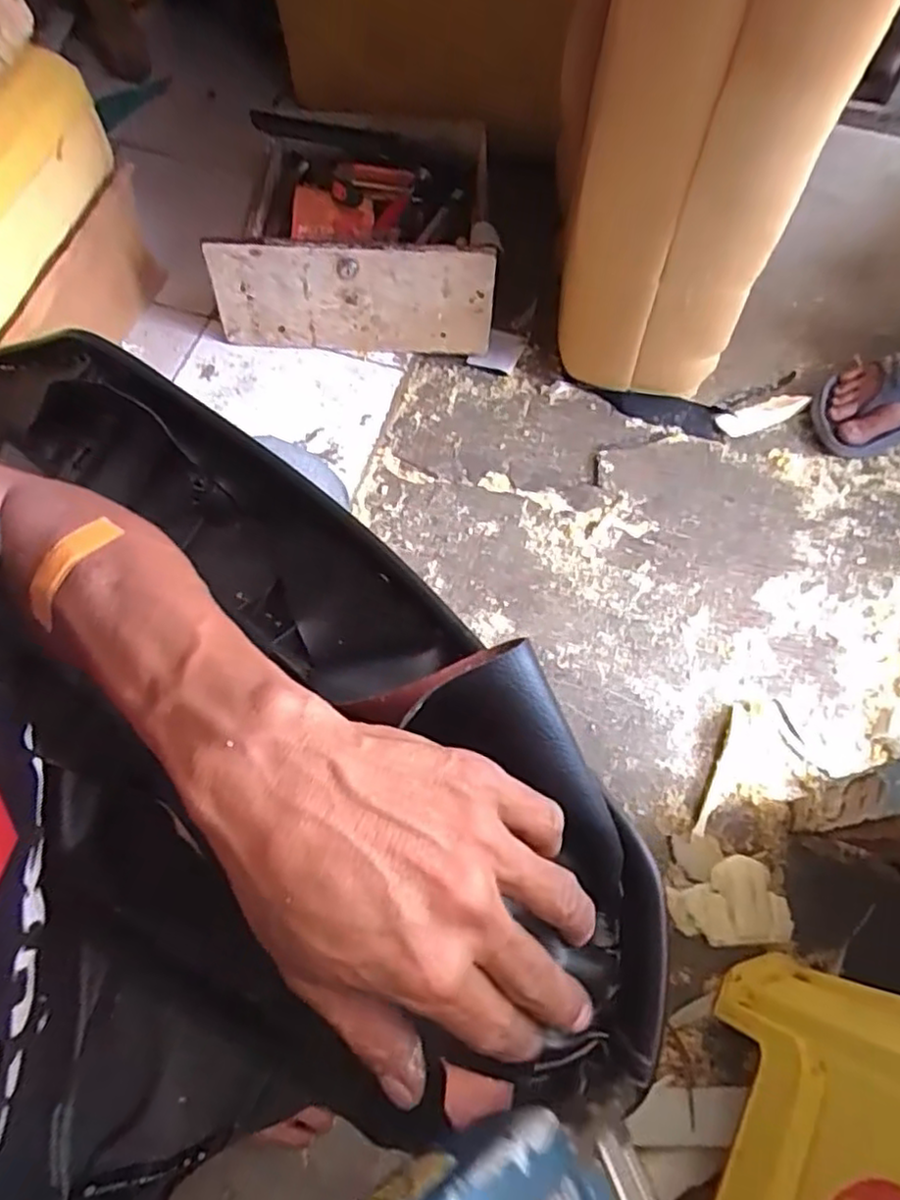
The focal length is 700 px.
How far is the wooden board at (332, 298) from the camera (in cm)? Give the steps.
Edge pixels: (213, 293), (493, 302)
Physical span ≈ 36.3 cm
Span in the image = √((493 - 213)² + (302 - 293)²) = 280 px
Distance from the camera = focal length · physical span / span in the image = 700 · 36.3 / 280 = 90.7 cm
